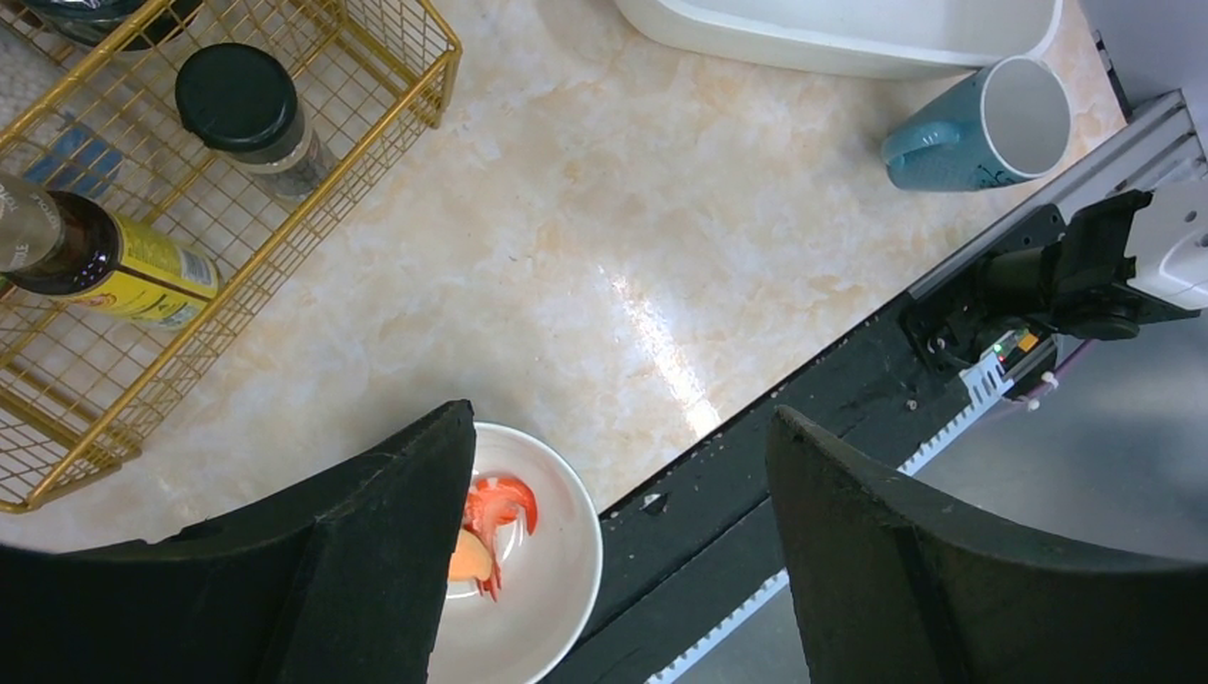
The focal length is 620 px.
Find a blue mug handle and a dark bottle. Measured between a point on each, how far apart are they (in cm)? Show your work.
Blue mug handle: pixel (933, 134), depth: about 40.8 cm
Dark bottle: pixel (86, 257), depth: about 21.1 cm
Gap in the image plane: about 41.2 cm
Depth gap = 40.8 - 21.1 = 19.7 cm
Straight-line distance = sqrt(gap in the image plane^2 + depth gap^2) = sqrt(41.2^2 + 19.7^2) = 45.7 cm
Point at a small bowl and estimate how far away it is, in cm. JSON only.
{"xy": [504, 640], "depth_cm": 36.0}
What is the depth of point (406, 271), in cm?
38.2
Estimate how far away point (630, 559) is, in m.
0.426
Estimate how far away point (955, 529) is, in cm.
7.5
